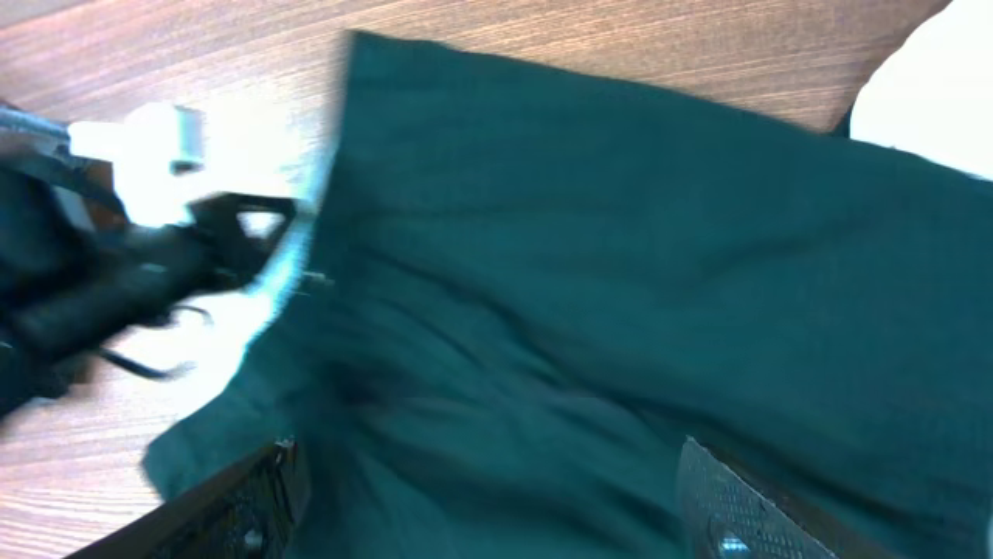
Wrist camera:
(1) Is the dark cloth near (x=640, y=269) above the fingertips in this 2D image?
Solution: Yes.
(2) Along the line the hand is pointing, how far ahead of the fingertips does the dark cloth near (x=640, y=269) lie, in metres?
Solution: About 0.255 m along the axis.
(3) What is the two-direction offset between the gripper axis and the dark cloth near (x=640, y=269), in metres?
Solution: Move the gripper 0.103 m to the right and 0.071 m down.
